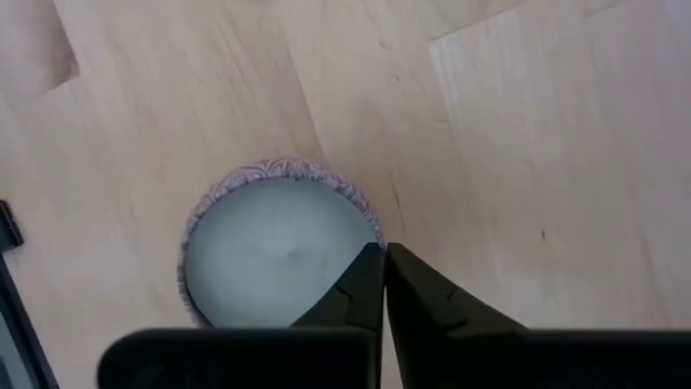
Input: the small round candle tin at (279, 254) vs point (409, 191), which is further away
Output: I'd go with point (409, 191).
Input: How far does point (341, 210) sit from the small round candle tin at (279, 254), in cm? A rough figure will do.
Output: It comes to 2 centimetres.
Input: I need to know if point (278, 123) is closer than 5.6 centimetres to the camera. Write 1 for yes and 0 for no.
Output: 0
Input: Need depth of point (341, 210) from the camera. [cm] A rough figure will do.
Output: Roughly 10 centimetres.
